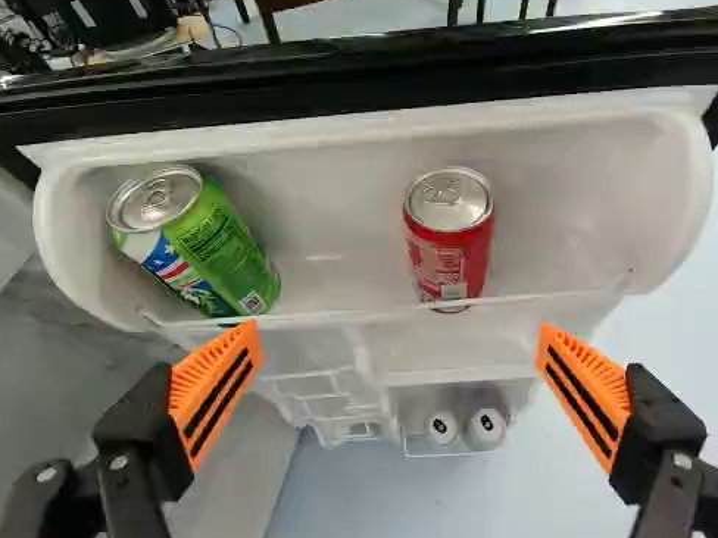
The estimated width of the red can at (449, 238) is two inches.
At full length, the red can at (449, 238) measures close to three inches.
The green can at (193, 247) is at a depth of eight inches.
